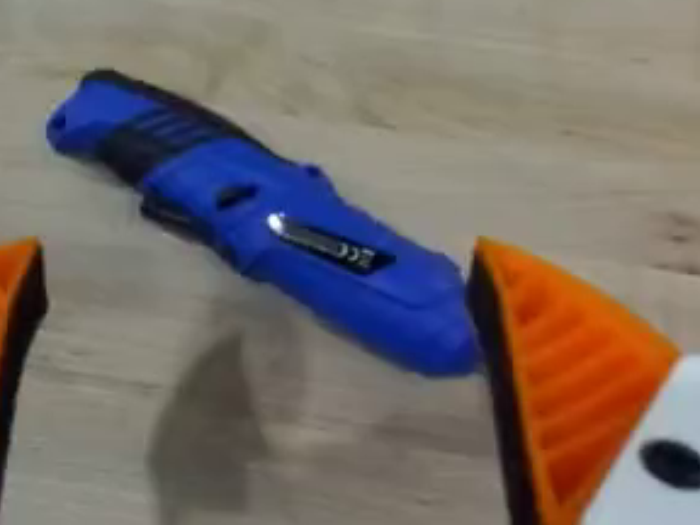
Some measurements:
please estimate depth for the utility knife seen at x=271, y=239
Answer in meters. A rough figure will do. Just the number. 0.35
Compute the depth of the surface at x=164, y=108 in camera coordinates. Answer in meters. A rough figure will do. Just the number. 0.37
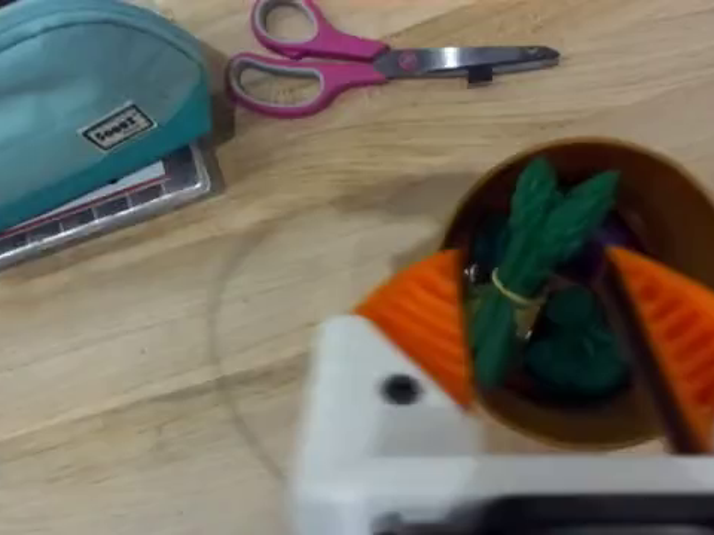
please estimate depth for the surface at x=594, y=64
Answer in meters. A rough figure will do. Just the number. 0.35
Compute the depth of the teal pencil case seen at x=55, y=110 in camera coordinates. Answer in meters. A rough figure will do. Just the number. 0.29
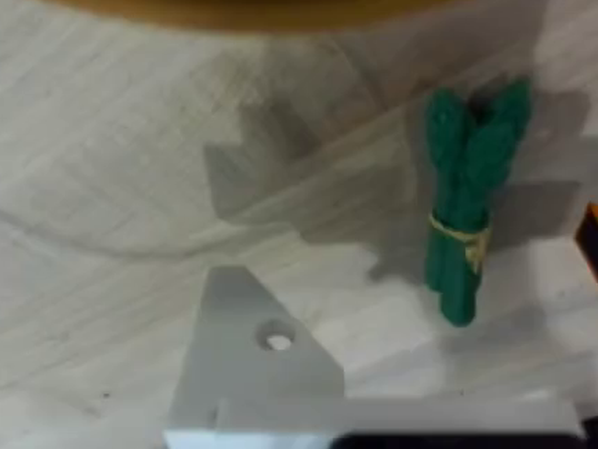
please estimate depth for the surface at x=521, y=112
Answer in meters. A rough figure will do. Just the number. 0.15
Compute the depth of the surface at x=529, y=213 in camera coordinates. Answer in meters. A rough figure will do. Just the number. 0.20
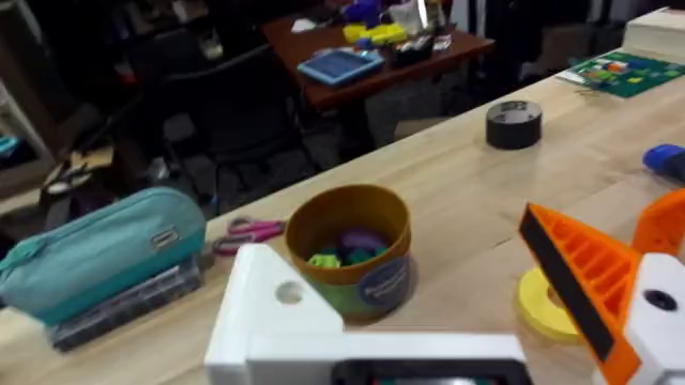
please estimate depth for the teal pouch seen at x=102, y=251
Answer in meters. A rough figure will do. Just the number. 0.49
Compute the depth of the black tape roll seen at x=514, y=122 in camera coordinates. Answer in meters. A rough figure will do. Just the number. 0.62
